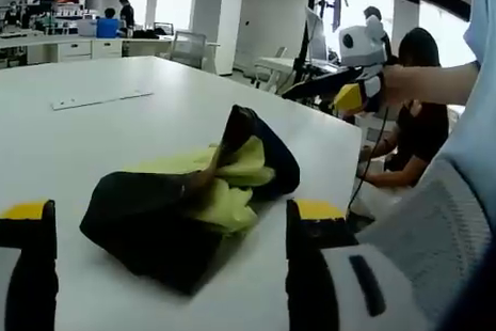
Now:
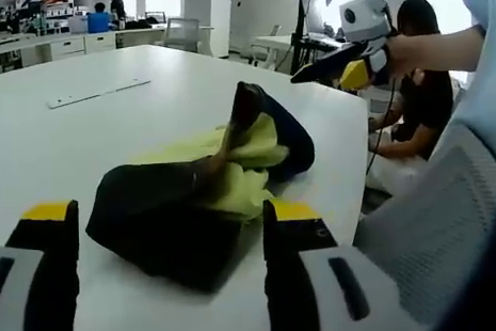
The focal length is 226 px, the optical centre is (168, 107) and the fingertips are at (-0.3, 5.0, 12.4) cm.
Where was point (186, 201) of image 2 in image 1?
[174, 209]
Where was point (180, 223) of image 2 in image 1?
[168, 229]
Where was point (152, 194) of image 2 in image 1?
[144, 201]
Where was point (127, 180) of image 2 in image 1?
[121, 186]
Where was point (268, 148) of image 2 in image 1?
[255, 169]
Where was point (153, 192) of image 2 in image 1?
[145, 199]
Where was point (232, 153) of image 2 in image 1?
[220, 170]
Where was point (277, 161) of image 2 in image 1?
[263, 182]
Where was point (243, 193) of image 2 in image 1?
[227, 208]
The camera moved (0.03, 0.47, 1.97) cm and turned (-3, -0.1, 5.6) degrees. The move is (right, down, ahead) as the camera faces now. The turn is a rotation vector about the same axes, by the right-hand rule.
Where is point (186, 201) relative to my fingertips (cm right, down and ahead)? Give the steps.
Same point in image 1: (174, 209)
Lens distortion: small
Corrected for the turn = (174, 209) rotated by (3, 0.1, -5.6) degrees = (183, 194)
Disparity in y = 194 − 201 = -7 px, too small to triangulate
Depth ≈ 16.3 cm
Right of the camera ≈ 1.3 cm
Down from the camera ≈ 7.2 cm
Offset = (right, down, depth) − fingertips = (1.3, 7.2, 16.3) − (-0.3, 5.0, 12.4) = (1.6, 2.2, 3.9) cm
If I closed now, would that point be between the fingertips? no
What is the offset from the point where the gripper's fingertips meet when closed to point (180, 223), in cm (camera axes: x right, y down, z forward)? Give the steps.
Same point in image 1: (168, 229)
Lens distortion: too large to triangulate
Depth ≈ 15.8 cm
Right of the camera ≈ 0.9 cm
Down from the camera ≈ 9.0 cm
Offset = (right, down, depth) − fingertips = (0.9, 9.0, 15.8) − (-0.3, 5.0, 12.4) = (1.2, 4.0, 3.4) cm
If I closed now, would that point be between the fingertips? no
